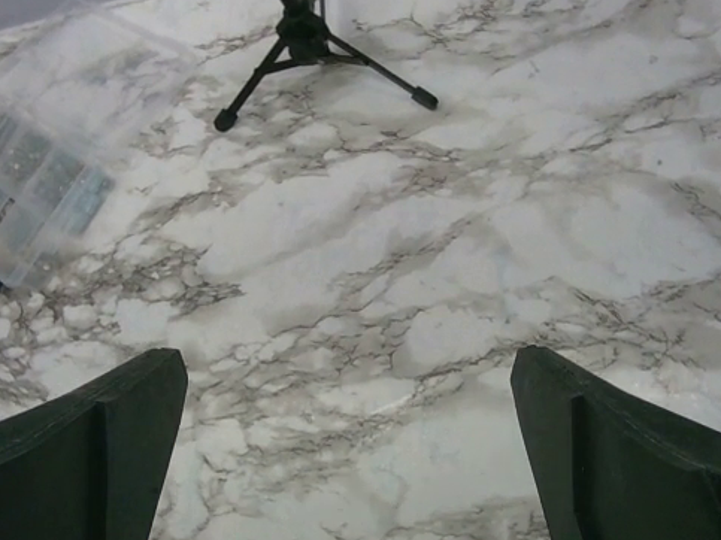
- What is the distance between the camera and the spot at pixel x=611, y=409 in centimetres?
- roughly 9.6 cm
- between the spot at pixel x=705, y=536 and the spot at pixel x=70, y=220 which is further from camera
- the spot at pixel x=70, y=220
- When you look at this photo, can you tell me which of the two, the spot at pixel x=687, y=406 or the spot at pixel x=224, y=461, is positioned farther away from the camera that took it?
- the spot at pixel x=224, y=461
- For this image, determine the depth of the spot at pixel x=433, y=387. Give it in centimetres.
- roughly 42.1 cm
- What's the camera's distance to the spot at pixel x=273, y=249 in centimetres?
- roughly 49.1 cm
- Distance from the spot at pixel x=273, y=249 to the spot at pixel x=433, y=387 in centimetres?
- roughly 17.5 cm
